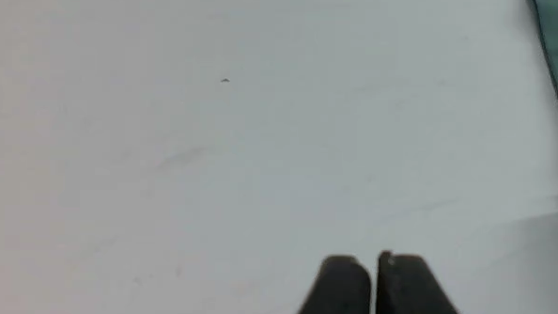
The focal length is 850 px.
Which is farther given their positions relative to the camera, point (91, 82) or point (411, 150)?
point (91, 82)

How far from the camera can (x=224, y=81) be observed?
0.373 meters

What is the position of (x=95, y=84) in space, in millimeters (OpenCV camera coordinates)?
(-82, -33, 389)

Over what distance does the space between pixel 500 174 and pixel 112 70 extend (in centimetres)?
18.6

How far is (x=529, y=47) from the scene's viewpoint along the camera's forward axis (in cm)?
35.2

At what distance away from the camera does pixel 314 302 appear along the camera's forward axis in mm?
101

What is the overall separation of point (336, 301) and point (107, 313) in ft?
0.674

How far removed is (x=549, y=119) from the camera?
1.046ft

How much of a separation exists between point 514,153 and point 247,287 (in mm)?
109

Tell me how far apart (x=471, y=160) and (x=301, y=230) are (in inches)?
2.70

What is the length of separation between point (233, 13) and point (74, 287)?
0.164m

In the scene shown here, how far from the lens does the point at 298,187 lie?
1.042 feet

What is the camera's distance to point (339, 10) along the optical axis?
39.7 cm

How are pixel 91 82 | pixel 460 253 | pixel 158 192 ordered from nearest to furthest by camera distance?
pixel 460 253 → pixel 158 192 → pixel 91 82

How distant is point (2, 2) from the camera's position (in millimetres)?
458

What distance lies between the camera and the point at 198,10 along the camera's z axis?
0.418 m

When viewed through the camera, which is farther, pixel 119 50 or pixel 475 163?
pixel 119 50

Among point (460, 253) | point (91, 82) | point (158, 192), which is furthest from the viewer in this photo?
point (91, 82)

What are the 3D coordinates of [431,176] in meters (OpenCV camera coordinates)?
(0.056, 0.007, 0.309)

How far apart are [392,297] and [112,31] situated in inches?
13.44

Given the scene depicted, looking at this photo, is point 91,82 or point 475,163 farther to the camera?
point 91,82

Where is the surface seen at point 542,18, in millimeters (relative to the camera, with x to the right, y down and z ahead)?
(116, -61, 364)

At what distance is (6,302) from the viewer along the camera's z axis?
0.304 m
